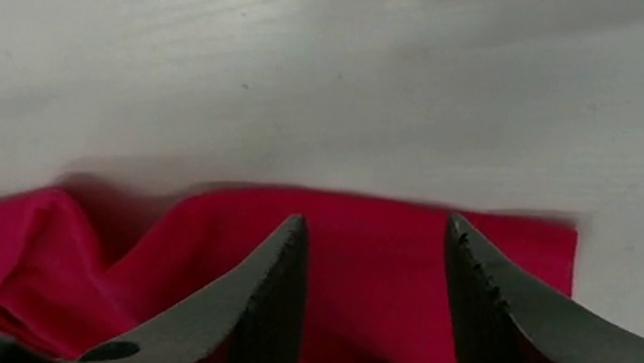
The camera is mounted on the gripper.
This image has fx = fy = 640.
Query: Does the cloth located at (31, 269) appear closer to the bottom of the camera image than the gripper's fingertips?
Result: Yes.
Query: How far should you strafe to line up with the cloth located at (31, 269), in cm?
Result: Centering the tool tip on the cloth located at (31, 269) calls for a sideways translation of 17.8 centimeters to the left.
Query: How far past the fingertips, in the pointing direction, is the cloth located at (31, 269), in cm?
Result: The along-axis distance from the fingertips to the cloth located at (31, 269) works out to 7.1 centimeters.
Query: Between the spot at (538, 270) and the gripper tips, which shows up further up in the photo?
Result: The gripper tips are further up in the photo.
